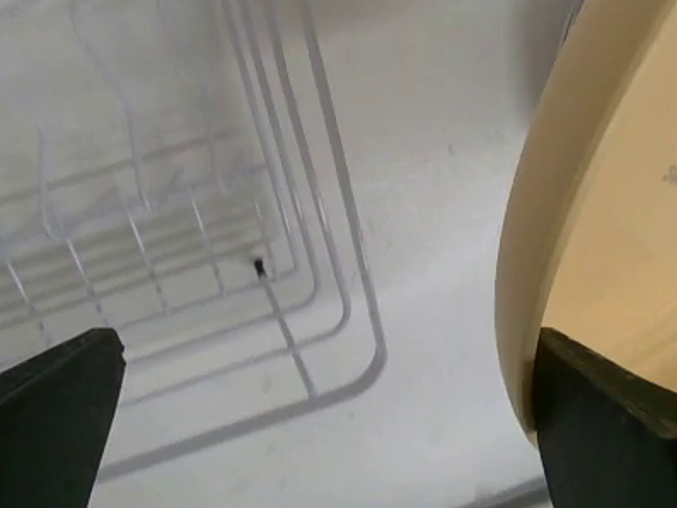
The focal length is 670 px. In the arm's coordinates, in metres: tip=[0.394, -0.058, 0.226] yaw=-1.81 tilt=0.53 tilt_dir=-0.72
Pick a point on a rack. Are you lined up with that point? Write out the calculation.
Rack: pixel (65, 115)
Going straight down, the gripper lands at: (218, 135)
Offset right in the image ≈ -0.070 m
Offset up in the image ≈ 0.015 m
Image right, in the arm's axes = (cos(yaw), sin(yaw)) = (cos(-1.81), sin(-1.81)) = (-0.237, -0.972)
Image up, in the arm's axes = (-sin(yaw), cos(yaw)) = (0.972, -0.237)
Move = offset right * image right + offset up * image up = -0.070 * (-0.237, -0.972) + 0.015 * (0.972, -0.237) = (0.031, 0.064) m
Target = tip + move = (0.394, -0.058) + (0.031, 0.064) = (0.425, 0.006) m
Distance to move = sqrt(0.031^2 + 0.064^2) = 0.071 m
Lined up (within 0.02 m)? 0.071 >= 0.02, so no
